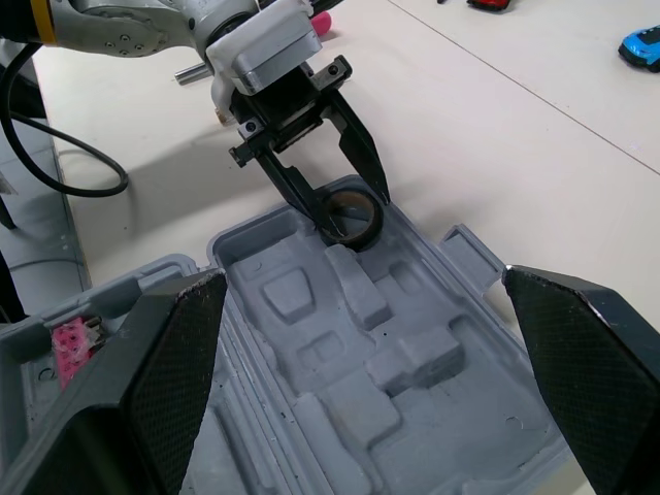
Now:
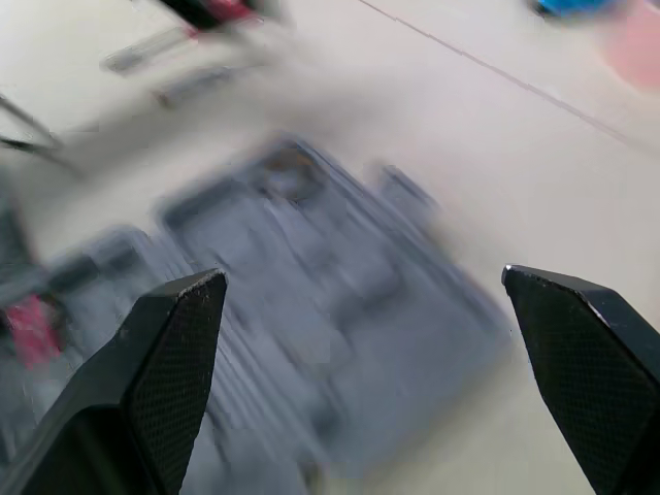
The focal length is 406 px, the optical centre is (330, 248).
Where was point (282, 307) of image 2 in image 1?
[330, 365]
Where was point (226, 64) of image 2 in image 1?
hidden
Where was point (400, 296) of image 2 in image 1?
[460, 371]
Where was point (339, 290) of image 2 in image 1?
[394, 355]
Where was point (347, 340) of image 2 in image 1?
[397, 414]
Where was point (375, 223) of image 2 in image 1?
[438, 283]
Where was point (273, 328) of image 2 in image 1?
[319, 387]
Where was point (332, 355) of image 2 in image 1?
[380, 428]
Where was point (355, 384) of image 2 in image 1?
[402, 467]
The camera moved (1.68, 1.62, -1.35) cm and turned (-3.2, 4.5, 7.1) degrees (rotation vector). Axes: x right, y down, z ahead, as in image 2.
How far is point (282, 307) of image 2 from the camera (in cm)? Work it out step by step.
Match in image 1: (330, 365)
Lens distortion: small
With the camera's turn undone = (330, 365) rotated by (3.2, -4.5, -7.1) degrees = (311, 342)
Shift in y = 342 - 307 = 35 px
Pixels from centre = 342 - 248 = 94 px
Depth = (focal length × move down - pixels from centre × move ahead) / shift = (406 × 1.62 - 94 × (-1.35)) / 35 = (657.72 - (-126.9)) / 35 = 784.62 / 35 = 22.4 cm
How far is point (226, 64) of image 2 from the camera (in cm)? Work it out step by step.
Match in image 1: hidden, so can't triangulate
Depth by eye ≈ 38.2 cm
